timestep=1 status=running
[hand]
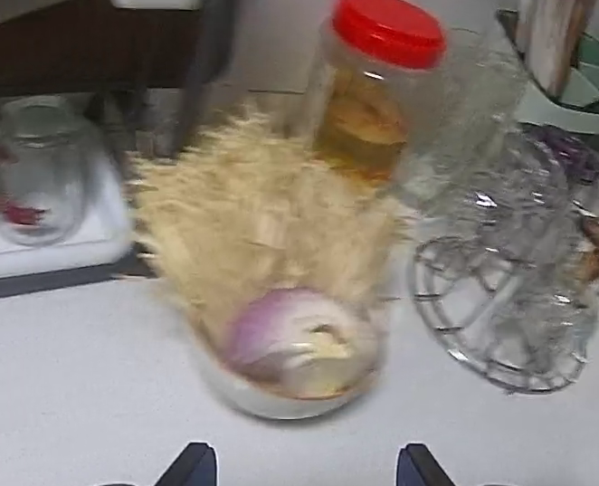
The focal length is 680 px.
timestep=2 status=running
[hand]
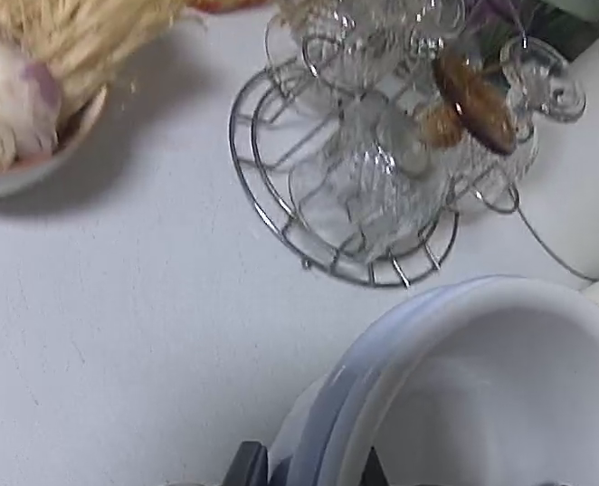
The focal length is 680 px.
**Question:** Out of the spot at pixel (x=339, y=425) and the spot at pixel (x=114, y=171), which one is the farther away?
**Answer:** spot at pixel (x=114, y=171)

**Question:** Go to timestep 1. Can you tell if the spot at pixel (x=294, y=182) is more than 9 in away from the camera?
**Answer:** yep

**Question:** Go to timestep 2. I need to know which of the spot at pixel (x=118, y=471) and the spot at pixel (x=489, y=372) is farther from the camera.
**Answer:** spot at pixel (x=118, y=471)

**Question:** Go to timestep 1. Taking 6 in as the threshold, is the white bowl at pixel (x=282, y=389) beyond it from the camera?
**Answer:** yep

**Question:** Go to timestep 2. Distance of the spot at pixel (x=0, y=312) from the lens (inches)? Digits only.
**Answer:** 11.4

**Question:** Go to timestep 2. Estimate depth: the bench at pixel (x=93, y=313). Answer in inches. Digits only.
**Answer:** 12.3

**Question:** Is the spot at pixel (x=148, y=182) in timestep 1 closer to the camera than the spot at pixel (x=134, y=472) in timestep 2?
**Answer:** nope

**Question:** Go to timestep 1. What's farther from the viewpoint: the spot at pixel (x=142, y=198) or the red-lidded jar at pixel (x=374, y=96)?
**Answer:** red-lidded jar at pixel (x=374, y=96)

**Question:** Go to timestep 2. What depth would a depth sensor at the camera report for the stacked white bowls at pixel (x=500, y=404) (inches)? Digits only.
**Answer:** 7.5

